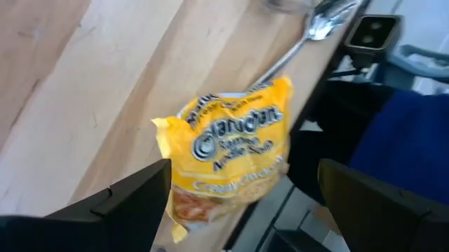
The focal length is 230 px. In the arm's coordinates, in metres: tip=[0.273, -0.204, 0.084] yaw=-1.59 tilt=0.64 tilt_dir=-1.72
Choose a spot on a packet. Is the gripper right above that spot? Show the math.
Packet: pixel (223, 141)
Spot straight below the gripper: (188, 126)
Gap right in the image ≈ 0.024 m
Gap up in the image ≈ -0.016 m
Image right, in the arm's axes = (cos(yaw), sin(yaw)) = (cos(-1.59), sin(-1.59)) = (-0.019, -1.000)
Image up, in the arm's axes = (-sin(yaw), cos(yaw)) = (1.000, -0.019)
Move = gap right × image right + gap up × image up = 0.024 × (-0.019, -1.000) + (-0.016) × (1.000, -0.019) = (-0.016, -0.024) m
New position = tip + move = (0.273, -0.204) + (-0.016, -0.024) = (0.257, -0.228) m
Length of the move = √((-0.016)² + (-0.024)²) = 0.029 m
Lined up (within 0.02 m)? 0.029 ≥ 0.02, so no
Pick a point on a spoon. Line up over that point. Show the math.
Spoon: pixel (326, 17)
Spot straight below the gripper: (188, 126)
Gap right in the image ≈ 0.172 m
Gap up in the image ≈ 0.070 m
Image right, in the arm's axes = (cos(yaw), sin(yaw)) = (cos(-1.59), sin(-1.59)) = (-0.019, -1.000)
Image up, in the arm's axes = (-sin(yaw), cos(yaw)) = (1.000, -0.019)
Move = gap right × image right + gap up × image up = 0.172 × (-0.019, -1.000) + 0.070 × (1.000, -0.019) = (0.067, -0.173) m
New position = tip + move = (0.273, -0.204) + (0.067, -0.173) = (0.340, -0.377) m
Length of the move = √(0.067² + (-0.173)²) = 0.186 m
Lined up already (within 0.02 m)? 0.186 ≥ 0.02, so no
